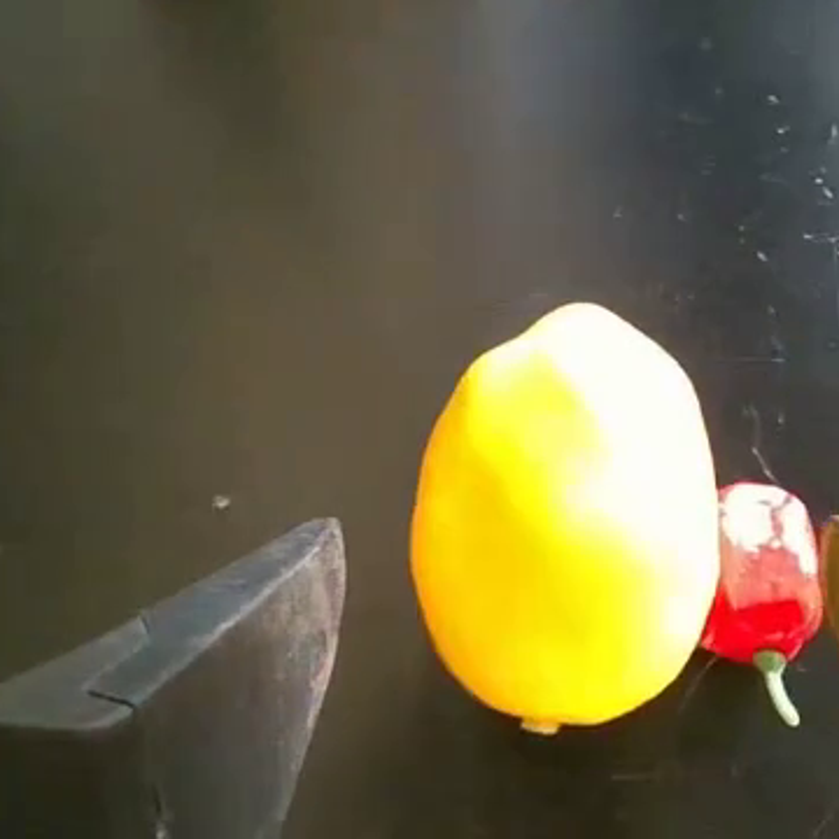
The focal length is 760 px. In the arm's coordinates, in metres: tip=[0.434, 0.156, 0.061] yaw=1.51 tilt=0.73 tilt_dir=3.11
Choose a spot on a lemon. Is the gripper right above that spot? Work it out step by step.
Lemon: pixel (565, 518)
Spot straight below the gripper: (592, 568)
Gap right in the picture: about -0.003 m
Gap up in the picture: about 0.008 m
Picture right, in the arm's axes = (cos(yaw), sin(yaw)) = (cos(1.51), sin(1.51)) = (0.061, 0.998)
Picture up, in the arm's axes = (-sin(yaw), cos(yaw)) = (-0.998, 0.061)
Move = gap right * picture right + gap up * picture up = -0.003 * (0.061, 0.998) + 0.008 * (-0.998, 0.061) = (-0.008, -0.003) m
Goal = tip + move = (0.434, 0.156) + (-0.008, -0.003) = (0.426, 0.153) m
Length of the move = sqrt((-0.008)^2 + (-0.003)^2) = 0.009 m
Lined up (within 0.02 m)? 0.009 < 0.02, so yes
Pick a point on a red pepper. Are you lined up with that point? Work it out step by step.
Red pepper: pixel (763, 574)
Spot straight below the gripper: (592, 568)
Gap right in the picture: about 0.036 m
Gap up in the picture: about 0.004 m
Picture right, in the arm's axes = (cos(yaw), sin(yaw)) = (cos(1.51), sin(1.51)) = (0.061, 0.998)
Picture up, in the arm's axes = (-sin(yaw), cos(yaw)) = (-0.998, 0.061)
Move = gap right * picture right + gap up * picture up = 0.036 * (0.061, 0.998) + 0.004 * (-0.998, 0.061) = (-0.002, 0.036) m
Goal = tip + move = (0.434, 0.156) + (-0.002, 0.036) = (0.432, 0.192) m
Length of the move = sqrt((-0.002)^2 + 0.036^2) = 0.036 m
Lined up (within 0.02 m)? 0.036 >= 0.02, so no
